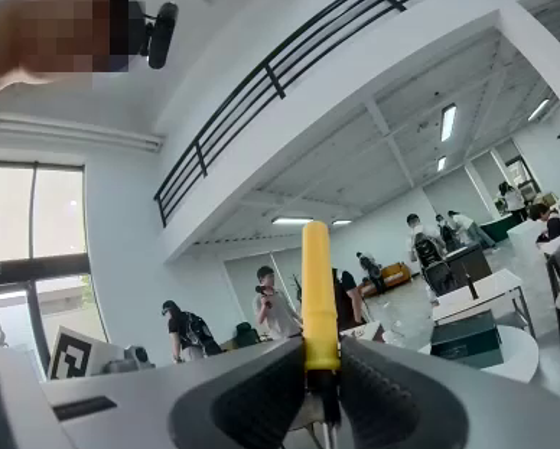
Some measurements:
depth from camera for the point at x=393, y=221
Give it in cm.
~551.6cm
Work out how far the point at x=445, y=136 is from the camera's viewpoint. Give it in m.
~2.726m
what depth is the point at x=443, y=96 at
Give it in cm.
~221.4cm
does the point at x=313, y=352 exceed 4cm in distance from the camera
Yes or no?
yes
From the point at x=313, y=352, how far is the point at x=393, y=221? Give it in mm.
~6263mm
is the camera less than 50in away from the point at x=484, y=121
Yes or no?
no
